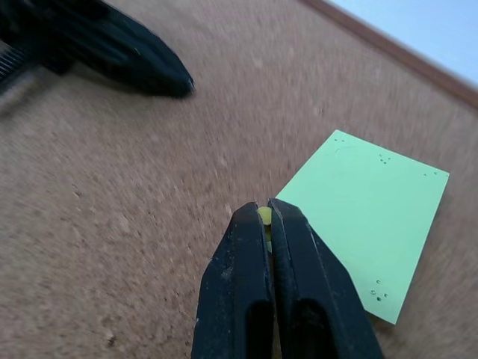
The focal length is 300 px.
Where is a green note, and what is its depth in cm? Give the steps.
Position in the image: (369, 198)
Endpoints: (280, 193), (422, 248)
Size in pixels = sqrt((422 - 280)^2 + (248 - 193)^2) = 152 px
Real size: about 5.8 cm
Distance = focal length * real size / size in pixels = 300 * 5.8 / 152 = 11.4 cm
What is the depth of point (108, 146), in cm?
14.0
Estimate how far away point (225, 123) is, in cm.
15.2
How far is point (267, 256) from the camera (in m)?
0.071
